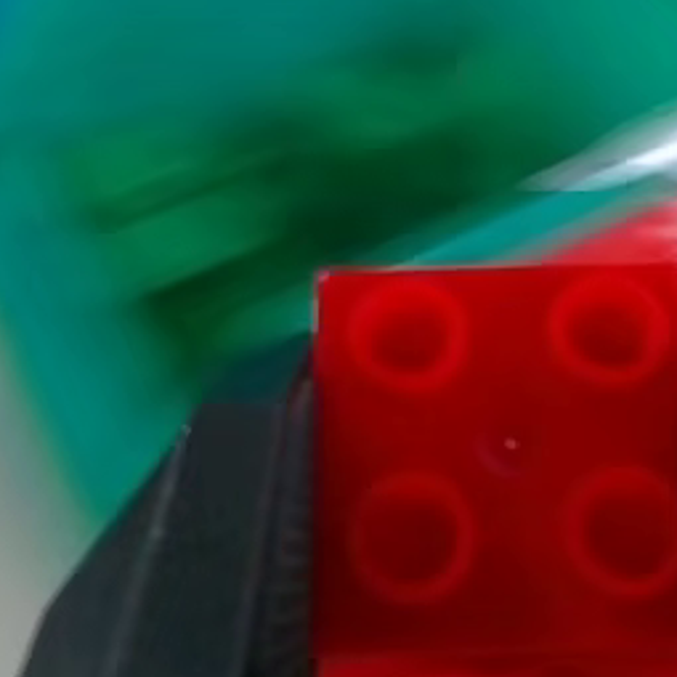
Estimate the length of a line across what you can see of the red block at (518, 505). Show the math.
Actual span ≈ 3.0 cm
Endpoints: (517, 269), (520, 652)
Span in the image = √((520 − 517)² + (652 − 269)²) = 383 px
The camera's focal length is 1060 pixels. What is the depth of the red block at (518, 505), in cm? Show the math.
Depth = focal length × actual span / span in the image = 1060 × 3.0 / 383 = 8.3 cm
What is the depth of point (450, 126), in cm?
24.7
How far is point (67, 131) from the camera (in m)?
0.224
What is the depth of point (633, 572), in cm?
7.7
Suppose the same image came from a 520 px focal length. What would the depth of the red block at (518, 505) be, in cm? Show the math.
Depth = focal length × actual span / span in the image = 520 × 3.0 / 383 = 4.1 cm
